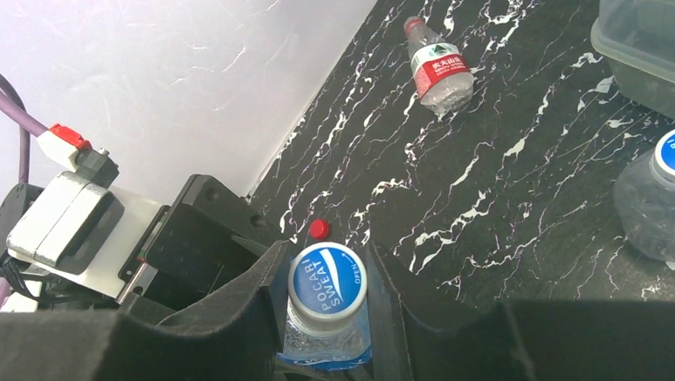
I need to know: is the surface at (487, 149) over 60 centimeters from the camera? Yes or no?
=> no
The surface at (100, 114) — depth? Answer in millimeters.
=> 594 millimeters
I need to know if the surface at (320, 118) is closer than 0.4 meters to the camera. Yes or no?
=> no
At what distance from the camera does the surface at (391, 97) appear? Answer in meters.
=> 0.610 meters
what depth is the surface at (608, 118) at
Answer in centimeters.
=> 41.1 centimeters
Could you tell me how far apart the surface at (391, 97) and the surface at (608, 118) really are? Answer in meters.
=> 0.296 meters
